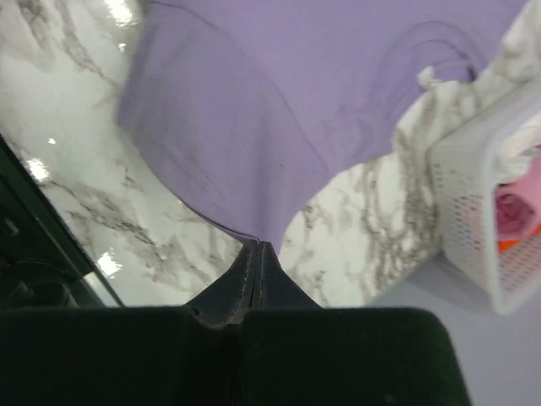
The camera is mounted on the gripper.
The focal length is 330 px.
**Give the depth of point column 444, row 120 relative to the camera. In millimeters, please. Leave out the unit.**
444

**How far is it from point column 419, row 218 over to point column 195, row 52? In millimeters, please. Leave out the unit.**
368

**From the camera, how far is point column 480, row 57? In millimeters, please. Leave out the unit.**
414

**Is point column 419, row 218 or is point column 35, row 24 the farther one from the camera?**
point column 419, row 218

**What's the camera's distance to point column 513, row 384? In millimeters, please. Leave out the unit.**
376

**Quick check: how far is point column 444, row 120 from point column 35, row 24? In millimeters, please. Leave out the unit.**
451

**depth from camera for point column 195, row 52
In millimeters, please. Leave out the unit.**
267

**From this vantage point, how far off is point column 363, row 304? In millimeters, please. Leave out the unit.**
461

